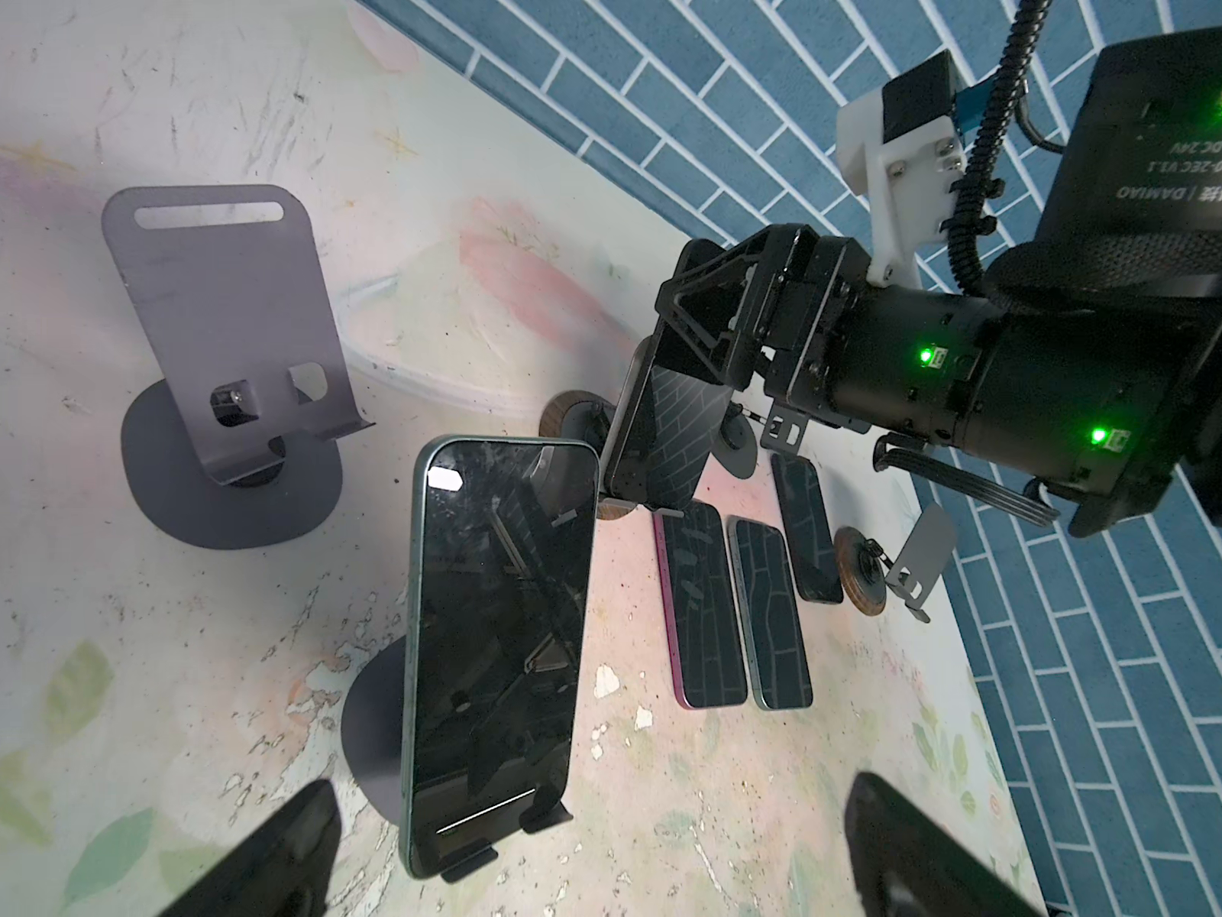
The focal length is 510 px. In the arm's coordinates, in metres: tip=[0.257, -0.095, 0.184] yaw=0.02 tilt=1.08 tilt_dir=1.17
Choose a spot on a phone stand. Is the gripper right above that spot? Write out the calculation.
Phone stand: pixel (372, 720)
Going straight down, the gripper lands at: (392, 794)
Error right in the image: about 0.013 m (as if seen from straight overhead; perspective puts the point's pixel left of the landing spot)
Error up in the image: about 0.027 m
Image right, in the arm's axes = (cos(yaw), sin(yaw)) = (cos(0.02), sin(0.02)) = (1.000, 0.020)
Image up, in the arm's axes = (-sin(yaw), cos(yaw)) = (-0.020, 1.000)
Move = error right * image right + error up * image up = 0.013 * (1.000, 0.020) + 0.027 * (-0.020, 1.000) = (0.012, 0.027) m
Goal = tip + move = (0.257, -0.095) + (0.012, 0.027) = (0.269, -0.068) m
Length of the move = sqrt(0.012^2 + 0.027^2) = 0.030 m
Lined up (within 0.02 m)? 0.030 >= 0.02, so no
